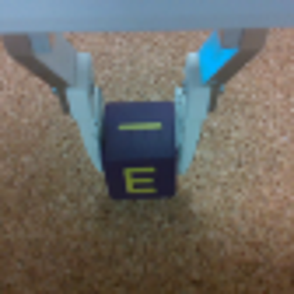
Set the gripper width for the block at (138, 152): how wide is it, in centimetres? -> 3.3 centimetres, roughly.
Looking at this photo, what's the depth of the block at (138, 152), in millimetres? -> I'd estimate 173 millimetres.
